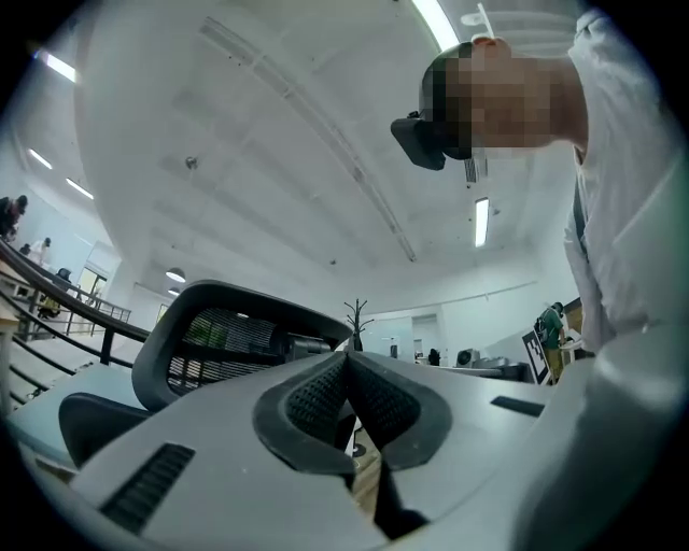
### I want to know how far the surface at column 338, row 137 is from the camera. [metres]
The surface at column 338, row 137 sits 2.01 metres from the camera.

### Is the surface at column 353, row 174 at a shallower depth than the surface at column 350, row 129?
Nope

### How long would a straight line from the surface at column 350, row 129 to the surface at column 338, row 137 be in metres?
The segment joining the surface at column 350, row 129 and the surface at column 338, row 137 has a length of 0.21 metres.

